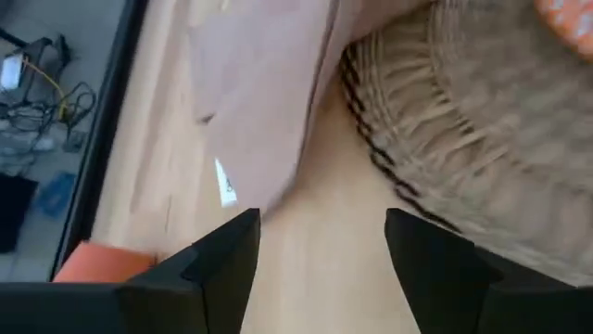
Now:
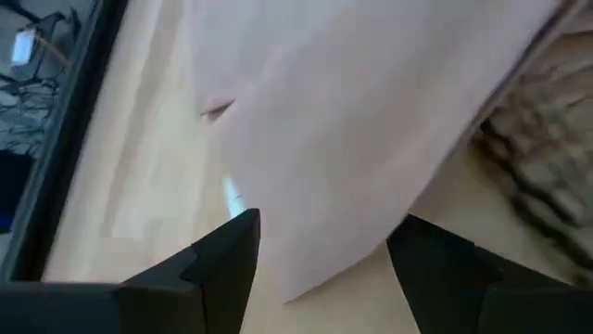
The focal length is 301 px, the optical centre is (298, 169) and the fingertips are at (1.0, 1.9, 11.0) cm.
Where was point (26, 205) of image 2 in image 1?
[74, 195]
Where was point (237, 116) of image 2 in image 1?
[219, 121]
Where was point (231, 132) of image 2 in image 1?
[216, 132]
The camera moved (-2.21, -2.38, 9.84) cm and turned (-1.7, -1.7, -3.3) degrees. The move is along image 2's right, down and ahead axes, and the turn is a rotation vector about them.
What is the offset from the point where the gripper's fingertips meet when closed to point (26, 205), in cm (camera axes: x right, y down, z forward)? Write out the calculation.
In image 1: (74, 195)
Lens distortion: small
Corrected for the turn = (74, 195) rotated by (1.7, 1.7, 3.3) degrees = (87, 173)
Shift in x = 87 − 26 = 61 px
Pixels from centre = 87 − 298 = -211 px
Depth = (focal length × move right − pixels from centre × move ahead) / shift = (301 × (-2.21) − (-211) × 9.84) / 61 = (-665.21 − (-2076.24)) / 61 = 1411.03 / 61 = 23.1 cm
Right of the camera ≈ -21.2 cm
Down from the camera ≈ 2.8 cm
Offset = (right, down, depth) − fingertips = (-21.2, 2.8, 23.1) − (1.0, 1.9, 11.0) = (-22.2, 0.9, 12.1) cm
Between the fingers? no
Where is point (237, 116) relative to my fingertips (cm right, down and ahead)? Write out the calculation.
In image 1: (219, 121)
Lens distortion: small
Corrected for the turn = (219, 121) rotated by (1.7, 1.7, 3.3) degrees = (231, 108)
Shift in y = 108 − 116 = -8 px, too small to triangulate
Estimated depth ≈ 17.6 cm
Right of the camera = (x − centre x) × depth / focal length = (237 − 298) × 17.6 / 301 = -3.6 cm
Down from the camera = (y − centre y) × depth / focal length = (116 − 169) × 17.6 / 301 = -3.1 cm
Offset = (right, down, depth) − fingertips = (-3.6, -3.1, 17.6) − (1.0, 1.9, 11.0) = (-4.6, -5.0, 6.6) cm
Between the fingers? no
